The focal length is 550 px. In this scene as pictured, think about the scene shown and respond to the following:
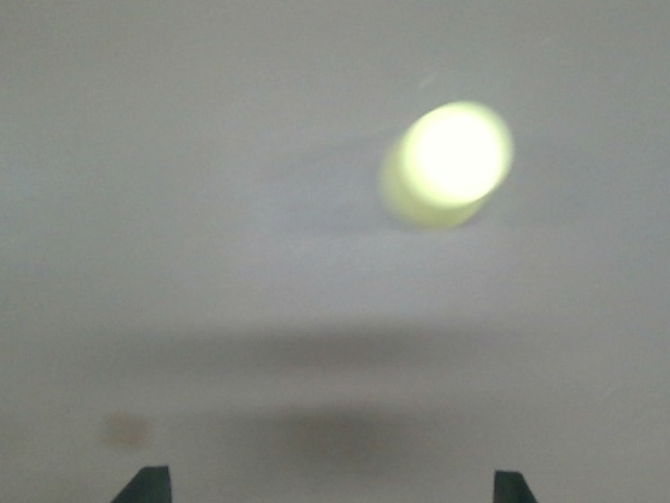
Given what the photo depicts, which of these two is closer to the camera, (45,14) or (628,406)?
(628,406)

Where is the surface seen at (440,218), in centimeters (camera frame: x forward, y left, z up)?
(33.0, -6.4, 2.0)

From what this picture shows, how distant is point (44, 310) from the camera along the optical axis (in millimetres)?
393

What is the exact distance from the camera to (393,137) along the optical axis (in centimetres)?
38.5

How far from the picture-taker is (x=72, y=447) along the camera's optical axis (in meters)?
0.390

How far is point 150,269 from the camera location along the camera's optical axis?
391 mm

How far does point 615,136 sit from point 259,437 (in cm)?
33.1

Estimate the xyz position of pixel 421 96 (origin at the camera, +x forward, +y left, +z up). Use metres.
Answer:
(0.385, -0.061, 0.108)

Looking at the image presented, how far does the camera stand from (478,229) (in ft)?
1.250

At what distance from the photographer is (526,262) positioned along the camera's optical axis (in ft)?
1.243

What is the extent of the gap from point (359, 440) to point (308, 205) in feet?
0.556

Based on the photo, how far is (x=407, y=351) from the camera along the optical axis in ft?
1.251

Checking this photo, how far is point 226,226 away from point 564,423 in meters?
0.278

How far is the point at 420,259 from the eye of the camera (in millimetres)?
382

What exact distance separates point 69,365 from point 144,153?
6.20 inches

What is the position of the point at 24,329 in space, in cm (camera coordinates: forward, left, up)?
(39.4, 21.6, -5.5)

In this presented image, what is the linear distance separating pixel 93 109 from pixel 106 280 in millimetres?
118

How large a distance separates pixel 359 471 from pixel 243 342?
0.123m

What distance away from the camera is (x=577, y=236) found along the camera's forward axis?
1.239 ft
